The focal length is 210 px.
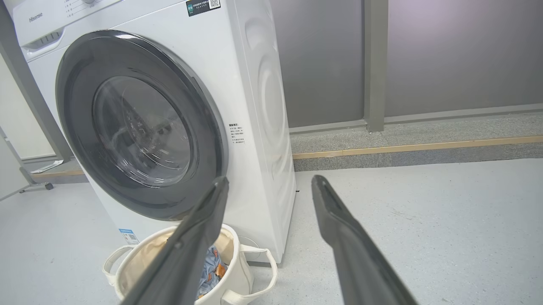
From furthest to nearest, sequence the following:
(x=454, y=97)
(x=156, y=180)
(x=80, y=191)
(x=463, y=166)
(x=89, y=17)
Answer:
(x=80, y=191) > (x=454, y=97) > (x=463, y=166) > (x=156, y=180) > (x=89, y=17)

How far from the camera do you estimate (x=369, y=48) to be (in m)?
1.11

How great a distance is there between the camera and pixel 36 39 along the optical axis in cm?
53.5

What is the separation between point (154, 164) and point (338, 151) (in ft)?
2.88

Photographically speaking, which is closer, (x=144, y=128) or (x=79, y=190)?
(x=144, y=128)

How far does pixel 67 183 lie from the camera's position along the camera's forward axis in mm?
1728

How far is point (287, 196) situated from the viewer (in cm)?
78.5

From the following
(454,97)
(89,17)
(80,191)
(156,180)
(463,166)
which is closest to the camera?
(89,17)

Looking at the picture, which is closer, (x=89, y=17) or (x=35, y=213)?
(x=89, y=17)

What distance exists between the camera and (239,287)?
0.49 m

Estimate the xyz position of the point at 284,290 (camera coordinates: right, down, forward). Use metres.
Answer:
(0.045, 0.401, 0.593)

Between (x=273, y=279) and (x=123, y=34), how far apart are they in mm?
623

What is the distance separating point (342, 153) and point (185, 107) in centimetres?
88.7

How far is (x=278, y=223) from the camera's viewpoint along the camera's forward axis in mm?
632

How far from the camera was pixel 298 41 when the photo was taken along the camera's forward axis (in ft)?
3.90

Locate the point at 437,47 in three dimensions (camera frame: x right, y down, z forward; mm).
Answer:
(913, -564, 1091)

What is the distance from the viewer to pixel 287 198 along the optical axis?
78.3 cm

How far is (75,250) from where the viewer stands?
933 mm

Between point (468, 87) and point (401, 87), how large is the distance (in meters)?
0.36

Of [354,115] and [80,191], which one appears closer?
[354,115]

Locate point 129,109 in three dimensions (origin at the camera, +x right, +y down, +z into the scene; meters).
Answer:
(-0.374, -0.113, 0.557)

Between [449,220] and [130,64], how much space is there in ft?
3.57

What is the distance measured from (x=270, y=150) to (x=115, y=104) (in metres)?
0.44
